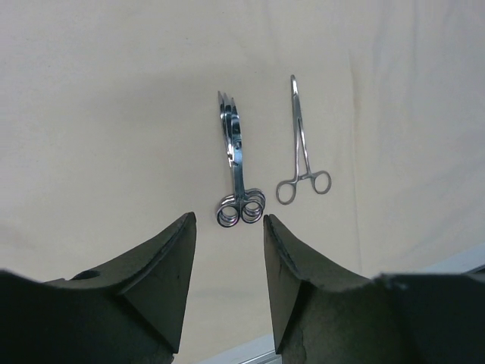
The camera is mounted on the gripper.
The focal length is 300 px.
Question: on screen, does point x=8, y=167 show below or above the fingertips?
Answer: above

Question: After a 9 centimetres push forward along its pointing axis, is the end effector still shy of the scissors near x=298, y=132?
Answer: yes

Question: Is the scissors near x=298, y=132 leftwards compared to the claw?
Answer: no

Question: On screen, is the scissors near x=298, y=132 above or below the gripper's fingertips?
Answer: above

